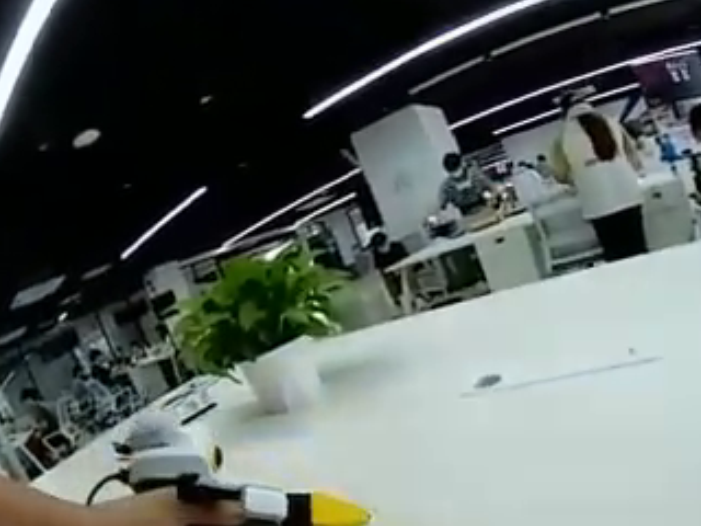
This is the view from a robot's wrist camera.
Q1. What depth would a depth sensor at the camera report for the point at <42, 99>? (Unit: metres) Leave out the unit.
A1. 2.52

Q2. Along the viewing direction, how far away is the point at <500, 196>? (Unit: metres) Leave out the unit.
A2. 4.57

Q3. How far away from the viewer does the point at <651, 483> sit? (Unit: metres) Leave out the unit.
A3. 0.28

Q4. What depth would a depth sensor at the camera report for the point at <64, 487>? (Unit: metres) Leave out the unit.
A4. 1.02

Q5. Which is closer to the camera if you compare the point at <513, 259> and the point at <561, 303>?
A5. point at <561, 303>

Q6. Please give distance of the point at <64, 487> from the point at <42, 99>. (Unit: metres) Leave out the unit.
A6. 2.67

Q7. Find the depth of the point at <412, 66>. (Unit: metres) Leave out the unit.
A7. 4.89

